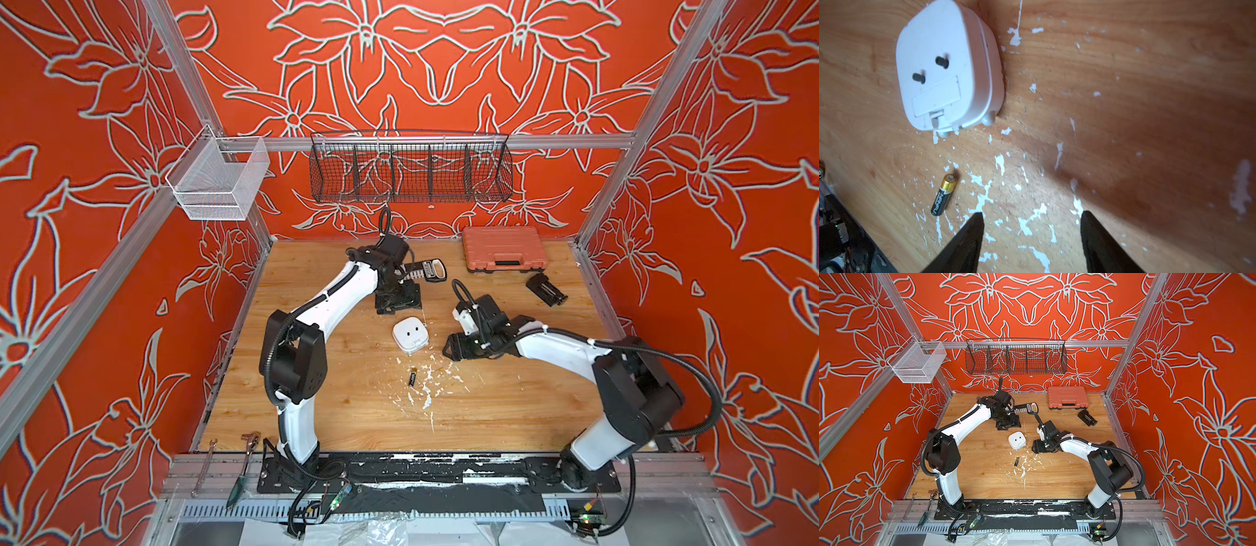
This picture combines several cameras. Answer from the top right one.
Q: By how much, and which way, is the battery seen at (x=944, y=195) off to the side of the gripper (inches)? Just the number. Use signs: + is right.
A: -3.9
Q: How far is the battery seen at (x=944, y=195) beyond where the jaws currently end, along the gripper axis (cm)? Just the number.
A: 6.0
